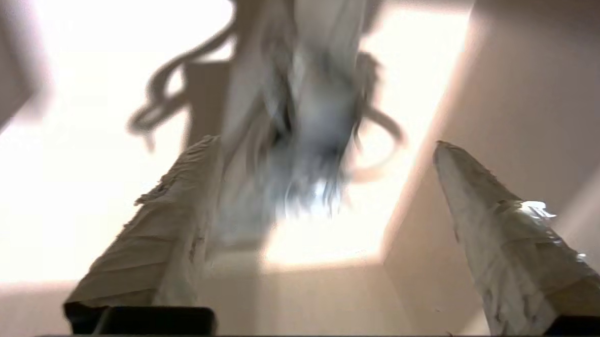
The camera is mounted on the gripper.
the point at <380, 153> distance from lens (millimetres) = 304
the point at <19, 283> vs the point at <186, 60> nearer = point at <186, 60>
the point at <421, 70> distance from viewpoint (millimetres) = 267
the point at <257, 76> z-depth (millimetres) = 226
